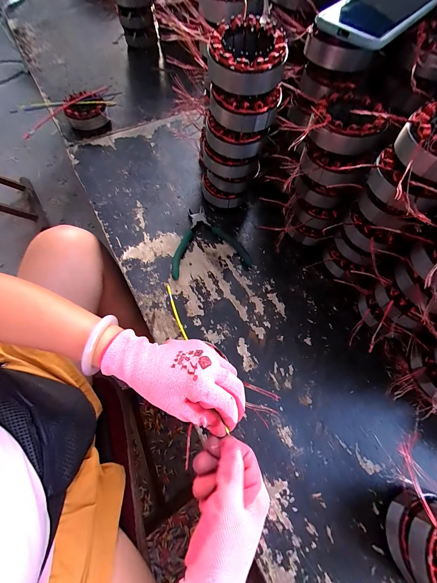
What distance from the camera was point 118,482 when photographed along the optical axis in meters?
0.411

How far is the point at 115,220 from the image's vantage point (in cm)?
44.3

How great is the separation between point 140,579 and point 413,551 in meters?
0.367

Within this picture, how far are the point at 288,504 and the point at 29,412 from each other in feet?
1.067

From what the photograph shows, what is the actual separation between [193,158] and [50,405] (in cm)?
48.6

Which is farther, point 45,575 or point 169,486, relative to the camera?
point 169,486

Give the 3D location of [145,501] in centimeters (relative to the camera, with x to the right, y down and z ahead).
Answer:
(-21.3, 61.5, 72.4)

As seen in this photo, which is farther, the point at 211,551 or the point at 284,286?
the point at 284,286

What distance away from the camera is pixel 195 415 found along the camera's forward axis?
0.845ft

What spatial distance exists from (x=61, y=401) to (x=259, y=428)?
0.274m

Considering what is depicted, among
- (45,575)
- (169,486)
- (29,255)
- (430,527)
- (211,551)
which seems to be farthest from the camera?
(169,486)

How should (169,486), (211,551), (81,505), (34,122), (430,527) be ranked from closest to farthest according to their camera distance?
1. (211,551)
2. (430,527)
3. (81,505)
4. (34,122)
5. (169,486)

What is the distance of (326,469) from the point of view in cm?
29.7

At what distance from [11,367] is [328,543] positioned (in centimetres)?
46.1

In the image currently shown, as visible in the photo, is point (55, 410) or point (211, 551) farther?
point (55, 410)

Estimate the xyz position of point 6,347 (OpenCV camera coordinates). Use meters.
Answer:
(-0.319, 0.084, 0.373)

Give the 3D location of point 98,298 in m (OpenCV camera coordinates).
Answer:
(-0.222, 0.013, 0.458)

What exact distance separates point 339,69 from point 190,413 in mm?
449

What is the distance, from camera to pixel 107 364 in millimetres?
260

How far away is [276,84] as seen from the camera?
285 mm

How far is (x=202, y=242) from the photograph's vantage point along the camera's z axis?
16.96 inches

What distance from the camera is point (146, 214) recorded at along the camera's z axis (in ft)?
1.480

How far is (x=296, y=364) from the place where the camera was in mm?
349
